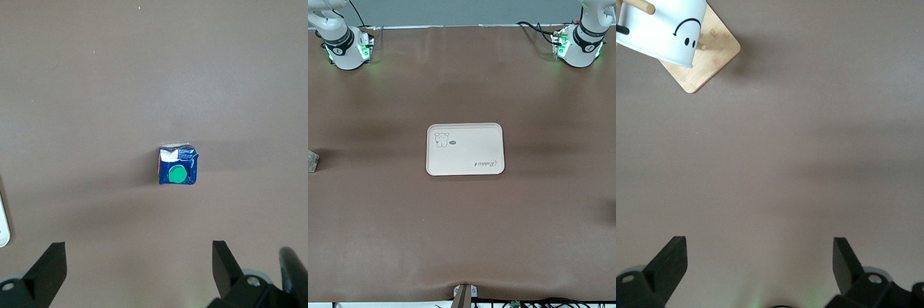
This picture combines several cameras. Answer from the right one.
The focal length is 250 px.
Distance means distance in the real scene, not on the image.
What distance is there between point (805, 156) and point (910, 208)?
0.965 feet

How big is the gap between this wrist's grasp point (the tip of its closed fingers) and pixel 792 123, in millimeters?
436

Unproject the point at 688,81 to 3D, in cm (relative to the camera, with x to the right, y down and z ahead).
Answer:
(-18.1, -16.1, 56.0)

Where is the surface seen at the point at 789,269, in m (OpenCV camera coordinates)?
(0.050, 0.306, 0.653)

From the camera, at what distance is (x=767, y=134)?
58.3 cm

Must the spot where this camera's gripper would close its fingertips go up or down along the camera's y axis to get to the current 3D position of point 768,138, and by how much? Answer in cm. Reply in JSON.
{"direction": "up", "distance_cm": 9.9}

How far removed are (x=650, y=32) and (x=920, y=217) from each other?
26.38 inches

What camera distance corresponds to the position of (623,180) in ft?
2.05

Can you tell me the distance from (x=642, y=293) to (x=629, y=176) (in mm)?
608

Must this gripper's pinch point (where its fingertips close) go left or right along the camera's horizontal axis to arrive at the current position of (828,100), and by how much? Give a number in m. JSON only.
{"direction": "right", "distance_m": 0.139}

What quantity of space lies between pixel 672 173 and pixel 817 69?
422 mm

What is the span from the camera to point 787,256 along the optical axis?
0.65 m

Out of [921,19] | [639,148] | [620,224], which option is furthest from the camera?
[620,224]

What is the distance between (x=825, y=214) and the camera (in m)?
0.61

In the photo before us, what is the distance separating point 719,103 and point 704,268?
0.44 metres

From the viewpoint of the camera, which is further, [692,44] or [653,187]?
[653,187]

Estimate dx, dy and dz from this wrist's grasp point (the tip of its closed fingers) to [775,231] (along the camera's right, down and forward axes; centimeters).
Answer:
(2.1, 13.5, 46.9)

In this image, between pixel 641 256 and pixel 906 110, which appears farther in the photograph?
pixel 641 256

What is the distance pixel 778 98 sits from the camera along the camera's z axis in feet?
1.85

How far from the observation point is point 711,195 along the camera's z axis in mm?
621

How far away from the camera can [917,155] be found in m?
0.57

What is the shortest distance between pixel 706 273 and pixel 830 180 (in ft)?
1.36

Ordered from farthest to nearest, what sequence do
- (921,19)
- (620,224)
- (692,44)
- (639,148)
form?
(620,224) → (639,148) → (921,19) → (692,44)

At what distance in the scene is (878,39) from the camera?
0.53m

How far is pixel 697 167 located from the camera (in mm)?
608

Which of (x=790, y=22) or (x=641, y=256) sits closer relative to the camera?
(x=790, y=22)

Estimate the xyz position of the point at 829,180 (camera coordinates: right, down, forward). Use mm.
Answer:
(144, 64, 598)
